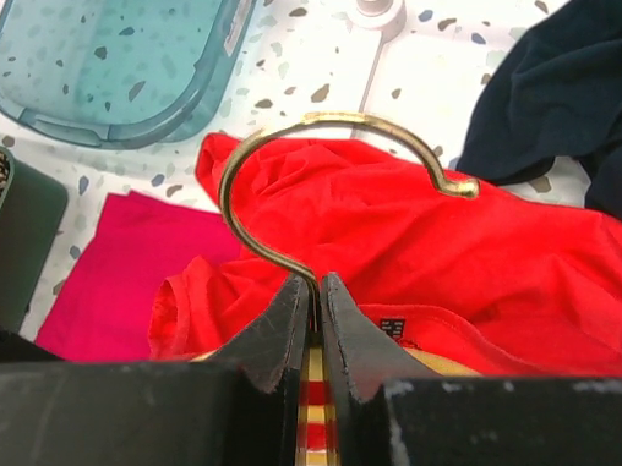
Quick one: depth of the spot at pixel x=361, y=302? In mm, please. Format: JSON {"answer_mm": 396}
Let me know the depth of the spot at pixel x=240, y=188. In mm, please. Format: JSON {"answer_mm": 448}
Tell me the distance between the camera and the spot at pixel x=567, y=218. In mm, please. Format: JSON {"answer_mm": 349}
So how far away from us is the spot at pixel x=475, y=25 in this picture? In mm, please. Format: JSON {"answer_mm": 451}
